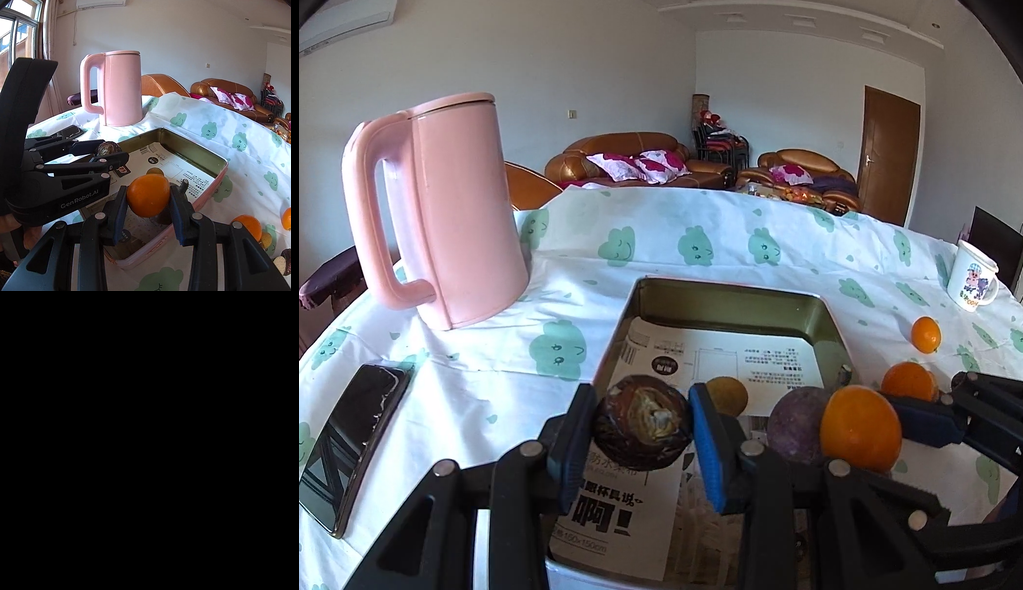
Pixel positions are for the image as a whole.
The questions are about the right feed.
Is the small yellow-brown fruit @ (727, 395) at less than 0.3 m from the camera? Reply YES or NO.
YES

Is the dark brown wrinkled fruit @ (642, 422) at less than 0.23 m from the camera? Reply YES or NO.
YES

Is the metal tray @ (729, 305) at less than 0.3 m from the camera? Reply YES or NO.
YES

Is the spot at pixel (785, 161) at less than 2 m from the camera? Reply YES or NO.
NO

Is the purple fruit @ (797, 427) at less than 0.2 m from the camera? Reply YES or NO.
YES

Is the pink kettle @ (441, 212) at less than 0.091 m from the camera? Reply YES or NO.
NO

